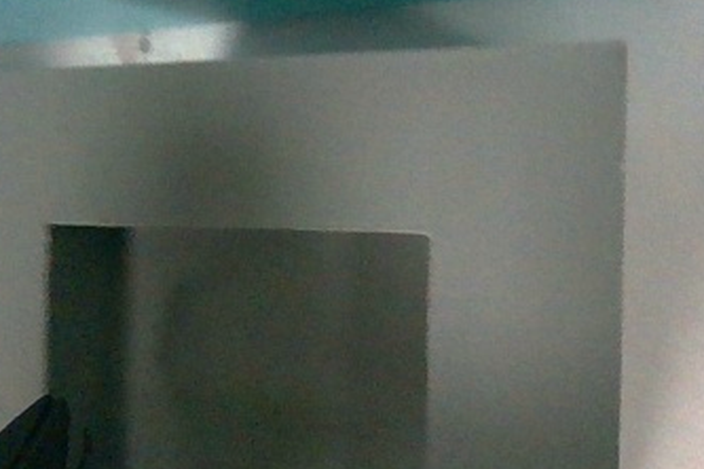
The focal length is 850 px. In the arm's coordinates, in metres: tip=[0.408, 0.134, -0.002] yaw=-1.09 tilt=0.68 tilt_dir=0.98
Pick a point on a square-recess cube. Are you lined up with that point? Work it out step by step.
Square-recess cube: pixel (529, 248)
Where the gripper would land if it went straight down: (397, 391)
Error right in the picture ≈ 0.019 m
Error up in the picture ≈ 0.018 m
Picture right, in the arm's axes = (cos(yaw), sin(yaw)) = (cos(-1.09), sin(-1.09)) = (0.462, -0.887)
Picture up, in the arm's axes = (-sin(yaw), cos(yaw)) = (0.887, 0.462)
Move = error right · picture right + error up · picture up = 0.019 · (0.462, -0.887) + 0.018 · (0.887, 0.462) = (0.025, -0.009) m
New position = tip + move = (0.408, 0.134) + (0.025, -0.009) = (0.433, 0.125) m
Length of the move = √(0.025² + (-0.009)²) = 0.027 m
Lined up (within 0.02 m)? 0.027 ≥ 0.02, so no
